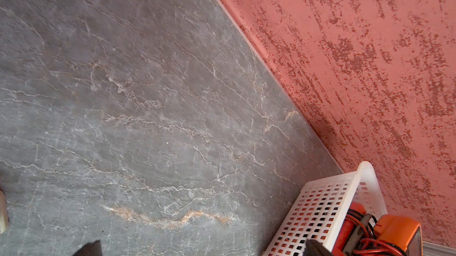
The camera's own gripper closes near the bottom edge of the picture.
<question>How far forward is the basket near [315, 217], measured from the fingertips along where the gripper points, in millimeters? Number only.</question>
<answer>163</answer>
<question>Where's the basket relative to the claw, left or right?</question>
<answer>right</answer>
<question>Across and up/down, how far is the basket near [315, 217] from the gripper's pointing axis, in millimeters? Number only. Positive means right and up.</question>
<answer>[172, -159]</answer>
